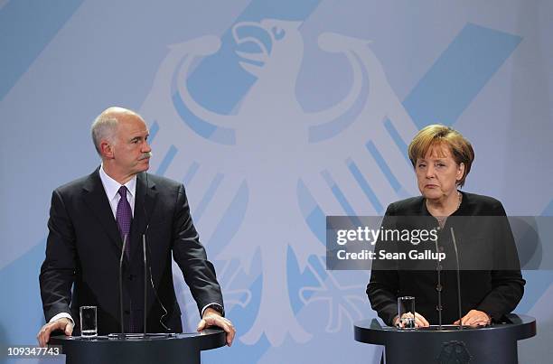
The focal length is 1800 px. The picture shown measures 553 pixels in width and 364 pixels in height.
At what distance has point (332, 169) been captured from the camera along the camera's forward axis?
9937 mm

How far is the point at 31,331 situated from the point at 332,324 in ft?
5.46

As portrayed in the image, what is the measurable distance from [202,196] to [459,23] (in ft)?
5.62

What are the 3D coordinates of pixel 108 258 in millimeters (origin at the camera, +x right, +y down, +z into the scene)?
(-730, 335, 7855)

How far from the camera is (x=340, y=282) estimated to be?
9937mm

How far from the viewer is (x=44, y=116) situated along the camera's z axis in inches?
401

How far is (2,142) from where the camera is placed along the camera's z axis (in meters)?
10.2

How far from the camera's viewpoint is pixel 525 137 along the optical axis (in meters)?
9.87

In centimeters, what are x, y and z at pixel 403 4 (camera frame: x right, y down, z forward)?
(70, -98, 1001)

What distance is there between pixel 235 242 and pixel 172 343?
3.46 m

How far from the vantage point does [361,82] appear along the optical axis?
997cm

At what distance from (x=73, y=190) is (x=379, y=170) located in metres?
2.39

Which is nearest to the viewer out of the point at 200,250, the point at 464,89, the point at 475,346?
the point at 475,346

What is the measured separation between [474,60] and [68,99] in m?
2.28

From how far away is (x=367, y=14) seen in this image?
394 inches

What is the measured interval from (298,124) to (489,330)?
3.34m

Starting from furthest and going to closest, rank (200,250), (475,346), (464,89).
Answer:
(464,89)
(200,250)
(475,346)

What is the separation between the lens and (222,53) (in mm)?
10055

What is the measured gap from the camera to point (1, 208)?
400 inches

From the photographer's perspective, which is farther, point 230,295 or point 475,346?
point 230,295

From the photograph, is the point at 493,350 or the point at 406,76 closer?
the point at 493,350

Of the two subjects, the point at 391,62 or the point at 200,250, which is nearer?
the point at 200,250

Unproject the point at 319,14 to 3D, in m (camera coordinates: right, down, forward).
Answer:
(0.24, -0.93, 10.00)
